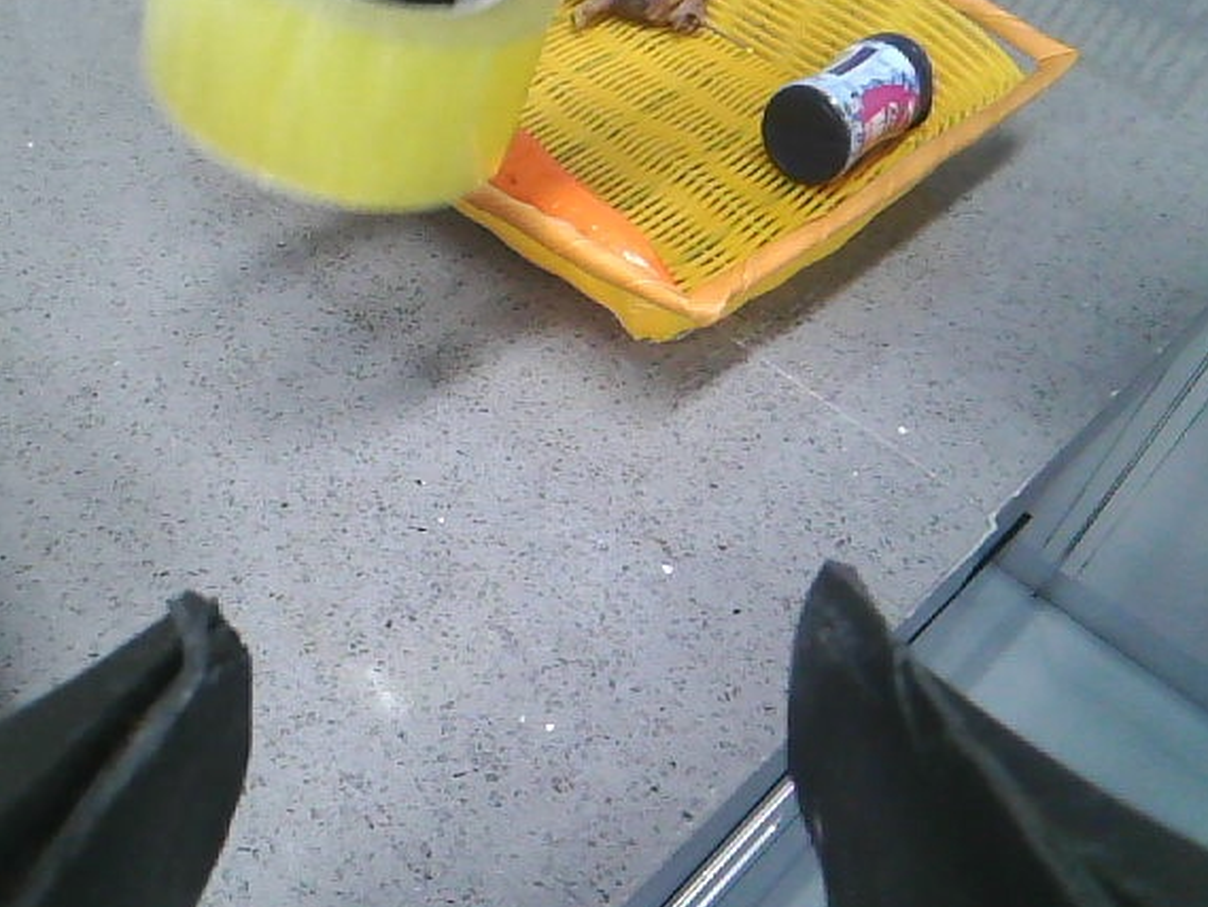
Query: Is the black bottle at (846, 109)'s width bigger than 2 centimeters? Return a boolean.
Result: True
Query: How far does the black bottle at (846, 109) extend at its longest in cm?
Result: 8.7
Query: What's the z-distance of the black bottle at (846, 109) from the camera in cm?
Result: 46.1
